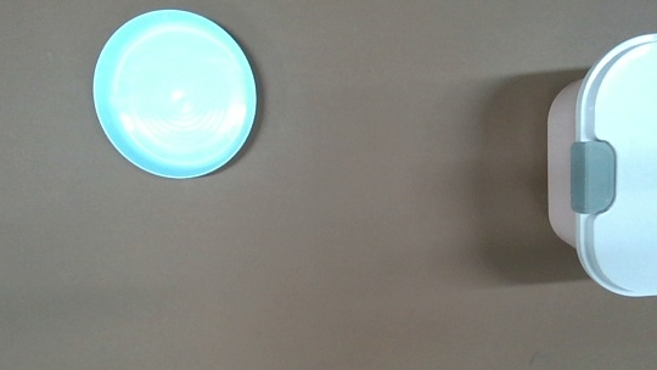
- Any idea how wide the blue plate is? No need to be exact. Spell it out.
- nineteen centimetres
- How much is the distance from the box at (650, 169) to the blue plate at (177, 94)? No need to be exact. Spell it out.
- fifty centimetres
